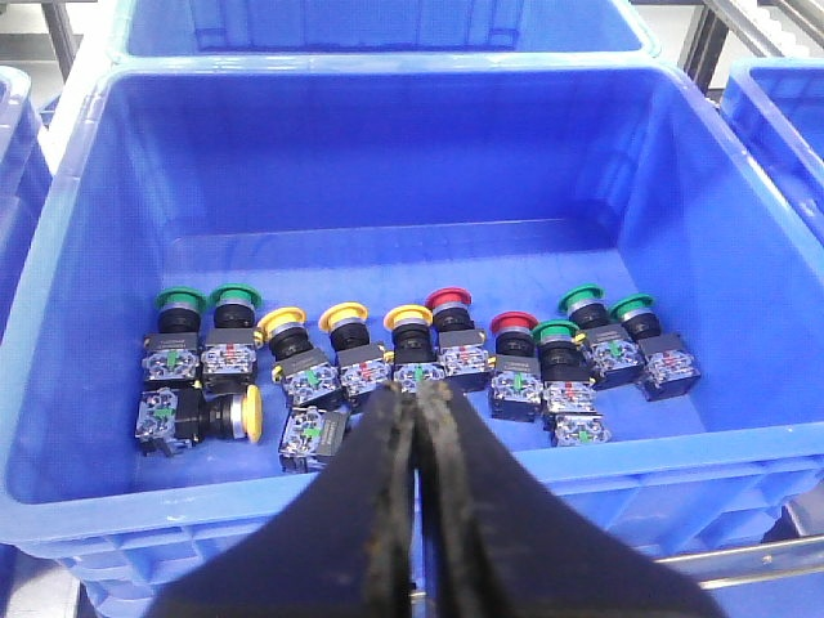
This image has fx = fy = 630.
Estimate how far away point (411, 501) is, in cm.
9.9
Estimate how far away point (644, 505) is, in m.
0.328
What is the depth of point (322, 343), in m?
0.483
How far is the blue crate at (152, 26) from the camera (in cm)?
49.7
